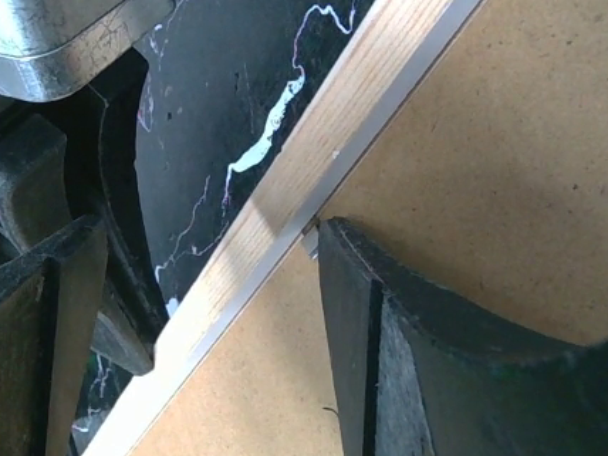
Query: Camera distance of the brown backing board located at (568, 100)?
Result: ~10.4 centimeters
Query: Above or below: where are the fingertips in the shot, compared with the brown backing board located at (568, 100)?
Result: below
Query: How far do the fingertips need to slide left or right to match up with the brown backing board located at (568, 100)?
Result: 6.3 centimeters to the right
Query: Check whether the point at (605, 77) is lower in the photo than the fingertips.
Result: no
